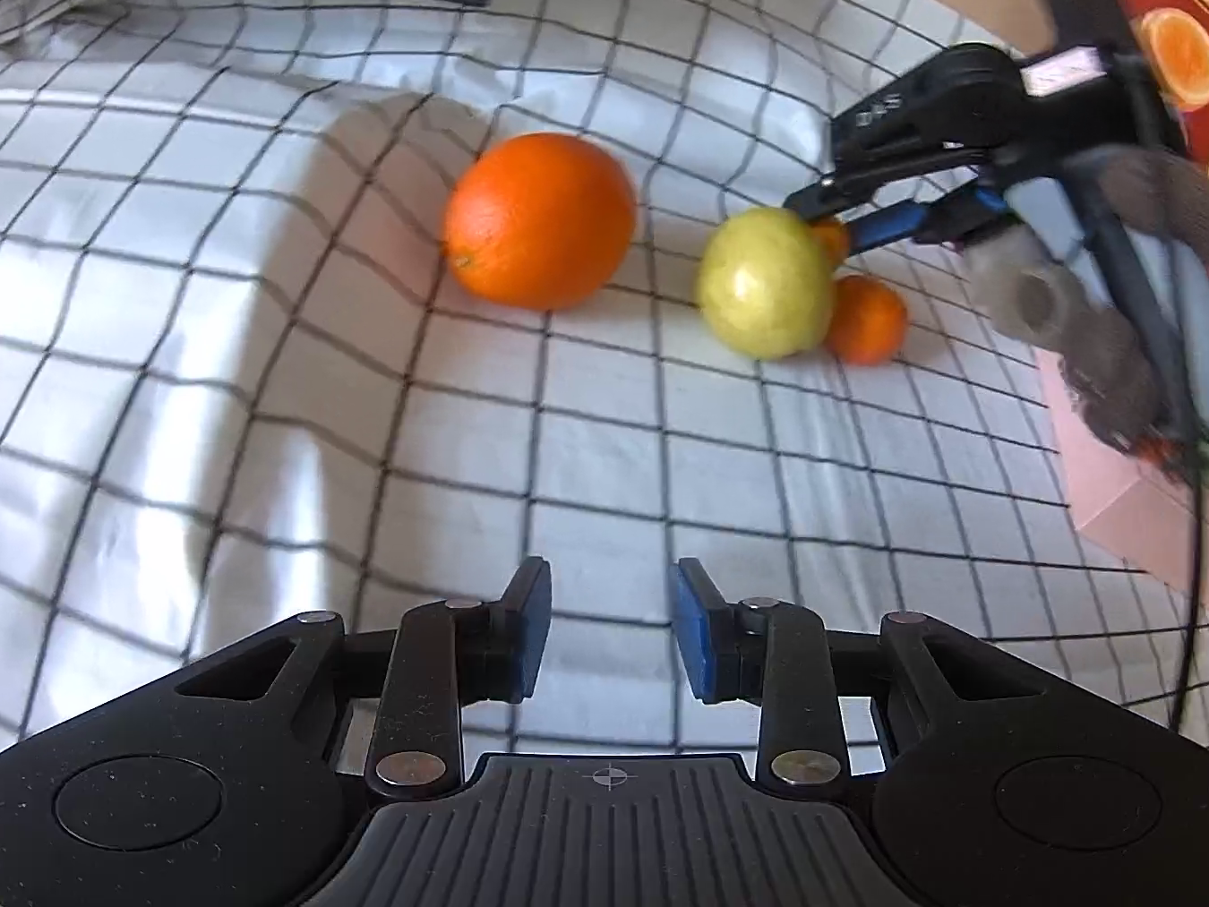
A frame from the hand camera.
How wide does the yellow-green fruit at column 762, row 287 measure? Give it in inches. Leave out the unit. 2
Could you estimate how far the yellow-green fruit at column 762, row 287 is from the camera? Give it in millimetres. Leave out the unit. 260
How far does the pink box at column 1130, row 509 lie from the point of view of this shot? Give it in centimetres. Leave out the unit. 27
